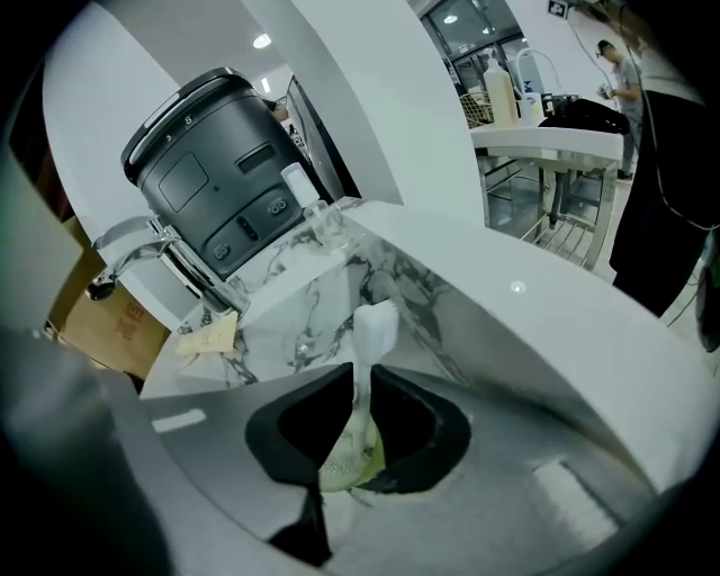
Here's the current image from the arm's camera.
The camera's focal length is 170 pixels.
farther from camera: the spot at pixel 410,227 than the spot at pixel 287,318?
no
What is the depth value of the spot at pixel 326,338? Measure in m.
0.226 m
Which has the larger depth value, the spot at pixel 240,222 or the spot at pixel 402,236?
the spot at pixel 240,222
